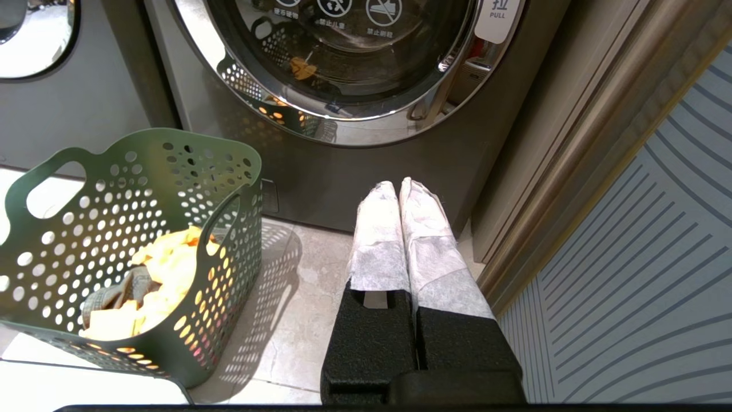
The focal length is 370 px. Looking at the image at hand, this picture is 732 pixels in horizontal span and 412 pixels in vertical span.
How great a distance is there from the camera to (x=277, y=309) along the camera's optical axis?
2.555 feet

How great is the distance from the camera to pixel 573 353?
303 mm

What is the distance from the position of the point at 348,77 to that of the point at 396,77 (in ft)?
0.27

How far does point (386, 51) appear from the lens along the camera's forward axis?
586 millimetres

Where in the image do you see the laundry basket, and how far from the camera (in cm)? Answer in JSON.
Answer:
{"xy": [143, 171], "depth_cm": 70.0}

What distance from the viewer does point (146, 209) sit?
0.73m

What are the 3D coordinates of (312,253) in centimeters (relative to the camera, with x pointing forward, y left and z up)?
(88.0, 12.4, -11.5)

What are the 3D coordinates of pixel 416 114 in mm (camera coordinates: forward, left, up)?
(640, -89, 157)

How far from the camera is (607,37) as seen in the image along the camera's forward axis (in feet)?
1.66

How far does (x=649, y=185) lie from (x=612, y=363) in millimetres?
129

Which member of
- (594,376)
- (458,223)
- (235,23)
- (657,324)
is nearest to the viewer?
(657,324)

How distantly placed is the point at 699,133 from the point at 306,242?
30.26 inches

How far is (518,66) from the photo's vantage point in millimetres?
571

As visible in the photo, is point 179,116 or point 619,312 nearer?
point 619,312

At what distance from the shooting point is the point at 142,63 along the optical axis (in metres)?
0.72

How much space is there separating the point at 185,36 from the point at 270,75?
148 millimetres

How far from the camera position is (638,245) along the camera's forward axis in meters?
0.26

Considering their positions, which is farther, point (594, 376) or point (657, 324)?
point (594, 376)
